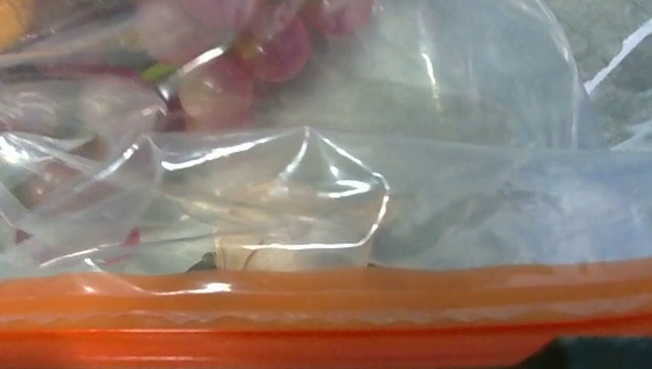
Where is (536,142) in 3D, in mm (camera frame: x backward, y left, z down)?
(-140, -58, -12)

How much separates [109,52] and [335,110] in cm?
6.4

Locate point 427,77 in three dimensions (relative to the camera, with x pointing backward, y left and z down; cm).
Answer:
(-14.3, -2.8, -3.0)

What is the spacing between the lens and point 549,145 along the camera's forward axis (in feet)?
0.459

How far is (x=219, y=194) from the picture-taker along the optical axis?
0.127 m

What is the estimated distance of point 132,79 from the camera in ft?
0.370

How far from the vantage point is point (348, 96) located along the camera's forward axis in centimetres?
14.8

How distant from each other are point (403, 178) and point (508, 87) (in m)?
0.038

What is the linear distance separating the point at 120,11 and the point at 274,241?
0.064m

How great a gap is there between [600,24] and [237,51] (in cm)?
9.4

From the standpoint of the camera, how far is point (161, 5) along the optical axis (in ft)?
0.348

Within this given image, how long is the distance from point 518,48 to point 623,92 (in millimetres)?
30

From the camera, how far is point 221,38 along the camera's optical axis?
11.1 cm

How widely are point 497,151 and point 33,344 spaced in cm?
12.0

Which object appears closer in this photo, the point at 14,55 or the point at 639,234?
the point at 14,55

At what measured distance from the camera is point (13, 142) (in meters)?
0.109

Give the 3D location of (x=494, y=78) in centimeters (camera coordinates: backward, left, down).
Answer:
(-14.0, -4.6, -2.9)

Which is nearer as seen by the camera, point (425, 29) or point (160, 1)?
point (160, 1)

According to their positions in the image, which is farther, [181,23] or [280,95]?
[280,95]

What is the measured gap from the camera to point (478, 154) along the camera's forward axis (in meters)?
0.142

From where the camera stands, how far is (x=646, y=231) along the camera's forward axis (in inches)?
5.27
